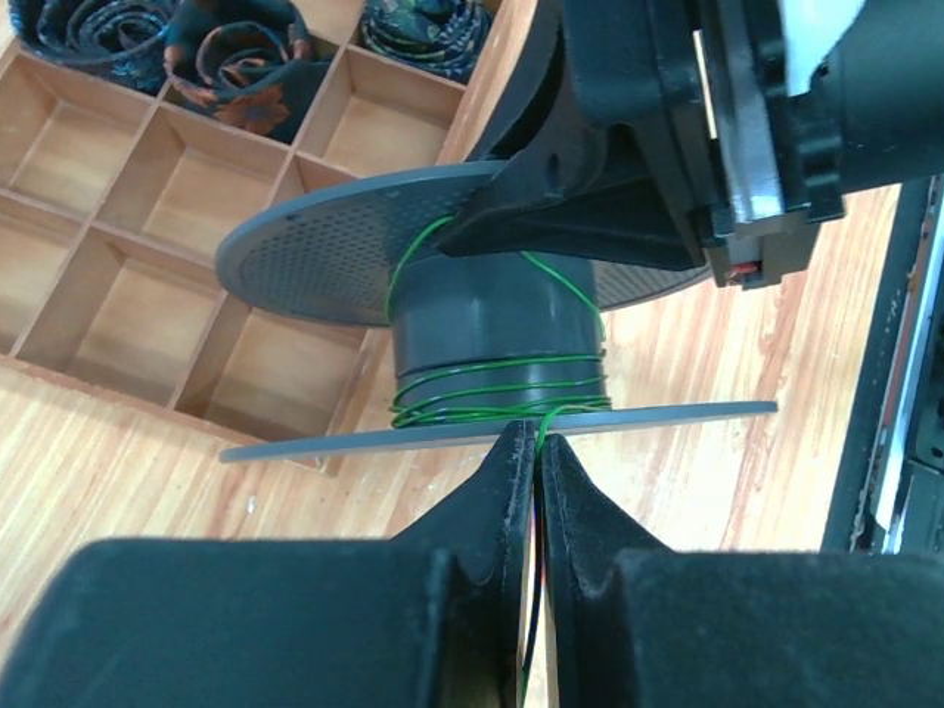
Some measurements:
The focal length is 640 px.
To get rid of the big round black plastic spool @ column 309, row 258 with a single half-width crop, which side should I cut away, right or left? left
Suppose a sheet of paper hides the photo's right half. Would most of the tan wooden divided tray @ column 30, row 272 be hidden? no
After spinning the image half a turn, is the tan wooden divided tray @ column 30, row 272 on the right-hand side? yes
